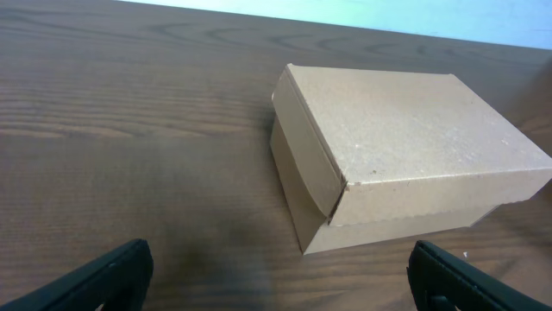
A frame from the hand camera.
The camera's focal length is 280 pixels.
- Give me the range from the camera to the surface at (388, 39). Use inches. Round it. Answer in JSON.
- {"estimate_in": 24}
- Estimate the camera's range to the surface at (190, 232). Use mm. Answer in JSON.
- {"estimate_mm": 234}
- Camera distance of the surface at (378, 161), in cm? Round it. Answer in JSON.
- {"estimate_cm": 18}
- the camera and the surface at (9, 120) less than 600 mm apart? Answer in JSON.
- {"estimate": true}
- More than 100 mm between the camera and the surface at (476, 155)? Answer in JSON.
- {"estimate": true}
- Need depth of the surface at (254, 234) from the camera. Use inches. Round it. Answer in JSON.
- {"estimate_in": 10}
